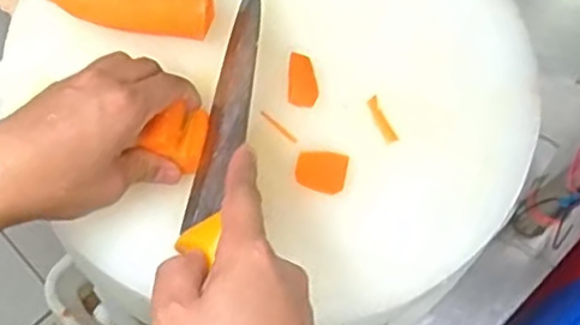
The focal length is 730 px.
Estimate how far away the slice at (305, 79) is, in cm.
49.2
